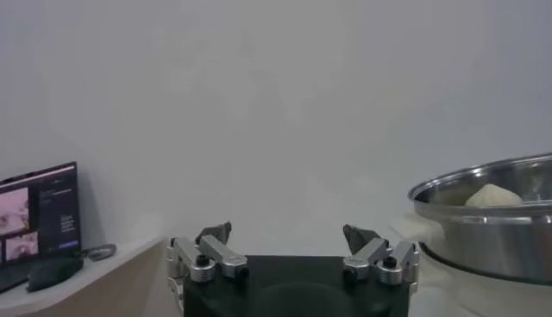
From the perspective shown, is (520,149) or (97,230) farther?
(97,230)

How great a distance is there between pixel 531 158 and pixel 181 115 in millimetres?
761

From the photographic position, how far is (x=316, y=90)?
2.390 ft

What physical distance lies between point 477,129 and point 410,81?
0.633ft

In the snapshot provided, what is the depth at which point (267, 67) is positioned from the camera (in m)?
0.74

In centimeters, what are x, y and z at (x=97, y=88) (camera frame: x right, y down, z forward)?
(-52.0, -21.7, 81.9)

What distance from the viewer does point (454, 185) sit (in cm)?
48.2

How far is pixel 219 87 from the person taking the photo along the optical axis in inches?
30.12

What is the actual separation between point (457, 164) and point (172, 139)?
737 millimetres

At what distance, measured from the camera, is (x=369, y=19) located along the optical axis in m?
0.71

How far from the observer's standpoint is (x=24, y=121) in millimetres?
856

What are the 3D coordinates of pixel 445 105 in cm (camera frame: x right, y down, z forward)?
(41.0, -13.9, 68.3)

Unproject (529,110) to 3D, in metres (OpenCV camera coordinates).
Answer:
(0.582, -0.121, 0.648)

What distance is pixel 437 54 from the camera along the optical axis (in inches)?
26.87

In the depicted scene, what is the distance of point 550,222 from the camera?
251 mm

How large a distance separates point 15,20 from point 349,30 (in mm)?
980

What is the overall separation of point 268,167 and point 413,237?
0.46m

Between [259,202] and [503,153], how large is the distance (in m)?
0.60

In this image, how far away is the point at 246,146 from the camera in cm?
75.9

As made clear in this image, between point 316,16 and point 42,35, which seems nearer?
point 316,16
